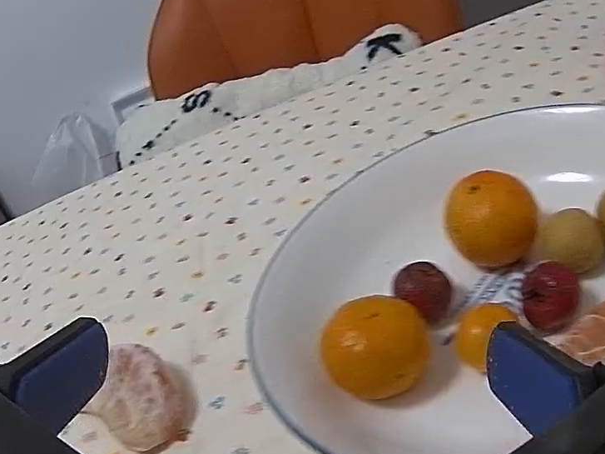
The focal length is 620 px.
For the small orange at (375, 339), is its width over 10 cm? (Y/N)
N.
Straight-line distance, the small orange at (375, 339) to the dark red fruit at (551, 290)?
7 cm.
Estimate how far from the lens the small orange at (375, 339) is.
21 cm.
